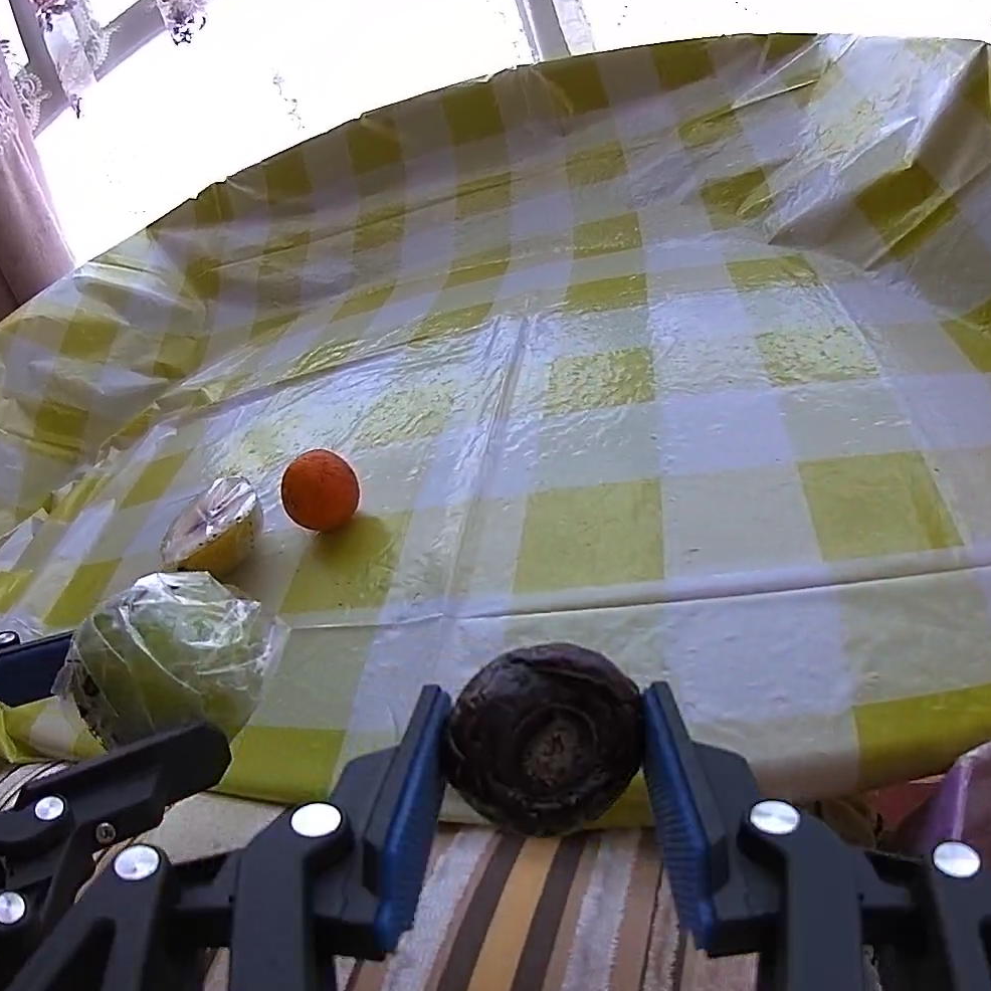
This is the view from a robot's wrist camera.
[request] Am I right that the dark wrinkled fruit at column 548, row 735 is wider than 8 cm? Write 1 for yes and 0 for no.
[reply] 0
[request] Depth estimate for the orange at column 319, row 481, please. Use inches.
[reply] Approximately 10.5 in
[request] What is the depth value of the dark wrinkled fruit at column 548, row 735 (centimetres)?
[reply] Approximately 10.8 cm
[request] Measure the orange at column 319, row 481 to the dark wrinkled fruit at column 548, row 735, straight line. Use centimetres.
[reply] Approximately 20.1 cm
